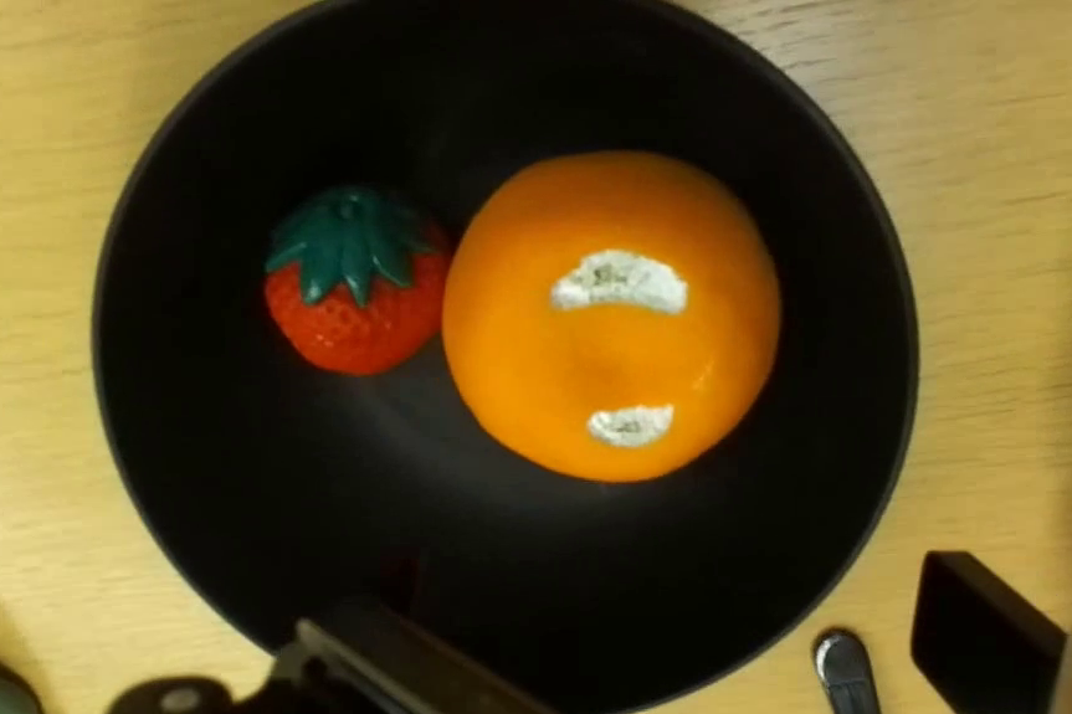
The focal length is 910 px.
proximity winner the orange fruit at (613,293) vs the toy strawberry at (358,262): the orange fruit
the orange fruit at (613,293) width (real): 7 cm
